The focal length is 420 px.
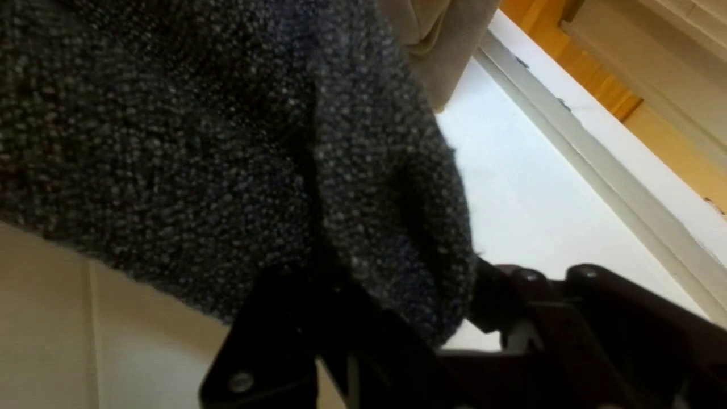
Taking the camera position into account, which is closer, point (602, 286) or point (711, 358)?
point (711, 358)

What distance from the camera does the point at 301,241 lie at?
12.1 cm

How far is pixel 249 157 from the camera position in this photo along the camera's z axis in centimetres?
11.7

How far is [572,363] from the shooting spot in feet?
0.269

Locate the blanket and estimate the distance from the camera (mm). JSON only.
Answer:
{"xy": [199, 147], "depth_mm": 112}

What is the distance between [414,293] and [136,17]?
0.107 m

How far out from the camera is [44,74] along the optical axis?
9.8cm

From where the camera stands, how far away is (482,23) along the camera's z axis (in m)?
0.346

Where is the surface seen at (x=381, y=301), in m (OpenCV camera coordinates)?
(0.004, 0.026, 0.113)

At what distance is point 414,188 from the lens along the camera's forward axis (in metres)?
0.116

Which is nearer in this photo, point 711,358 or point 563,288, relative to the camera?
point 711,358

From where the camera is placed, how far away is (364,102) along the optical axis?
10.9 centimetres

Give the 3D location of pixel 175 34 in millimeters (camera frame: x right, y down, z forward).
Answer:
(-51, -46, 111)

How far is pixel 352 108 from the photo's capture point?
108mm

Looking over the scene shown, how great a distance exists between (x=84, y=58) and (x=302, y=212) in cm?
6.6

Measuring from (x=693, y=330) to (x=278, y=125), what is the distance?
11.6 centimetres

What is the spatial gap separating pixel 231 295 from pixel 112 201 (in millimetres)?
40
